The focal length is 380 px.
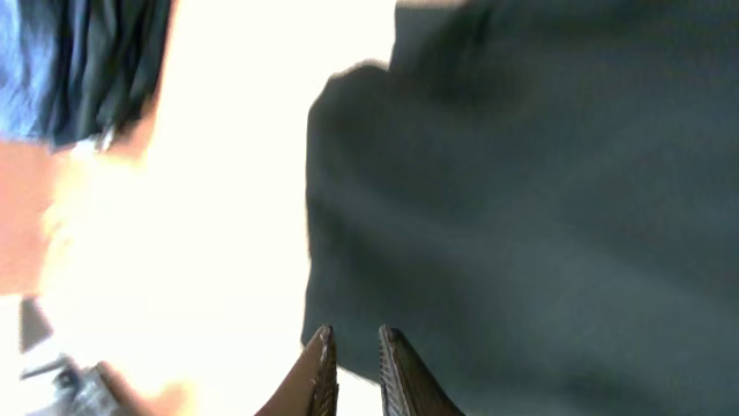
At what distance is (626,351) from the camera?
6.17 inches

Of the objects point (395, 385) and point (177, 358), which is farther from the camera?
point (177, 358)

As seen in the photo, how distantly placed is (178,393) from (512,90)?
42.8 centimetres

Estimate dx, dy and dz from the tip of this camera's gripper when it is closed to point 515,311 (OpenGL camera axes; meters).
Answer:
(0.074, -0.016, -0.089)

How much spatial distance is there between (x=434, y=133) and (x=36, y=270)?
79.4 cm

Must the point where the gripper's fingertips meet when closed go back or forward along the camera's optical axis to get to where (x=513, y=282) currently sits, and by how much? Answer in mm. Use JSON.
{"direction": "forward", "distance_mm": 90}

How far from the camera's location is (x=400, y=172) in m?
0.218

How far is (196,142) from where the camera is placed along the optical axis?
0.364m

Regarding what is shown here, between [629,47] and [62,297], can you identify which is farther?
[62,297]

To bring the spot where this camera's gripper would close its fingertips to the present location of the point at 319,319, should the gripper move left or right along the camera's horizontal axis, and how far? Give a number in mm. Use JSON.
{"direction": "left", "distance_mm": 32}

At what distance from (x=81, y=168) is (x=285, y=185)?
46.2 centimetres

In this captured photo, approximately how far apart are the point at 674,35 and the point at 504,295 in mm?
130

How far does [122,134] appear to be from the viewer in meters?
0.467

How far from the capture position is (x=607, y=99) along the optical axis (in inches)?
6.25

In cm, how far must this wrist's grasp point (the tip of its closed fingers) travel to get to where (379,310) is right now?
13.5

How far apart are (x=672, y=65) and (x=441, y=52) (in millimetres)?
103

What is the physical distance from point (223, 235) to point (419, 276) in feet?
0.670

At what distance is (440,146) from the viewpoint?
0.671 feet

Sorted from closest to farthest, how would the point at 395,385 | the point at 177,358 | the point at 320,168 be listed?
the point at 395,385 → the point at 320,168 → the point at 177,358

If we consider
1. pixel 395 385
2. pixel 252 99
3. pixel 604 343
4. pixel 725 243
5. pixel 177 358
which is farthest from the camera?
pixel 177 358

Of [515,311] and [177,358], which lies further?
[177,358]

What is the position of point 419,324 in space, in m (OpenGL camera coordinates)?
(0.030, -0.066, -0.210)

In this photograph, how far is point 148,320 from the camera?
0.432 meters

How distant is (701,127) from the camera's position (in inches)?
5.57

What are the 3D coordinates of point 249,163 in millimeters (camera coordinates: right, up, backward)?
(-97, 37, -314)

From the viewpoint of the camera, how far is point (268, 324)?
30.2 centimetres

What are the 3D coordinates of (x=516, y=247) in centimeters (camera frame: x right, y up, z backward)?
(7.4, -2.0, -18.4)
